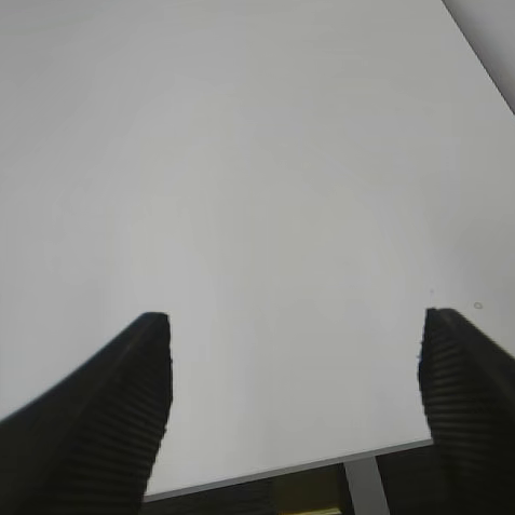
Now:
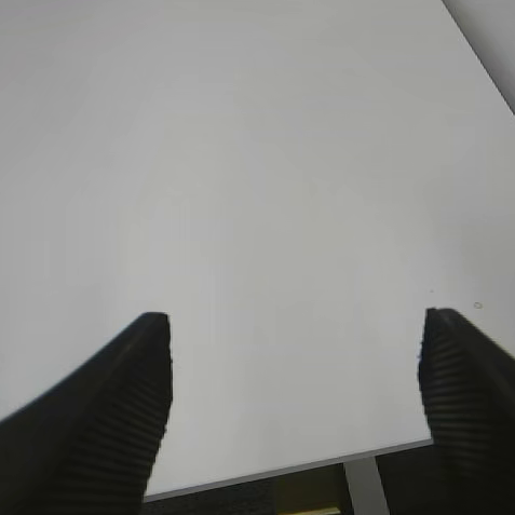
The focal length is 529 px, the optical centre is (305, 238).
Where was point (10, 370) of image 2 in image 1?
[10, 370]
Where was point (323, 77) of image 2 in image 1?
[323, 76]
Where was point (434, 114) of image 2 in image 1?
[434, 115]
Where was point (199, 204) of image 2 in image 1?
[199, 204]
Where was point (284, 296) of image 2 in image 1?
[285, 296]
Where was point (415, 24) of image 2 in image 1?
[415, 24]
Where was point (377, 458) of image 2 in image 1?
[377, 458]
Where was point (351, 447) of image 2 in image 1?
[352, 447]
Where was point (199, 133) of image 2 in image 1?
[199, 132]
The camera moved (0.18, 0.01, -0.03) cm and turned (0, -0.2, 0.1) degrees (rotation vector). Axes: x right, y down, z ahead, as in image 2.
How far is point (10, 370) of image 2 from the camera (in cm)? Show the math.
Match in image 1: (10, 370)
Lens distortion: small
Without the rotation = (10, 370) rotated by (0, 0.2, -0.1) degrees = (13, 370)
Disparity in x = 13 - 10 = 3 px, too small to triangulate
Depth ≈ 34.2 cm
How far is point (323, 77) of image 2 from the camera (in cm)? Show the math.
Match in image 1: (323, 76)
Lens distortion: small
Without the rotation = (323, 76) rotated by (0, 0.2, -0.1) degrees = (325, 76)
Disparity in x = 325 - 323 = 2 px, too small to triangulate
Depth ≈ 54.2 cm
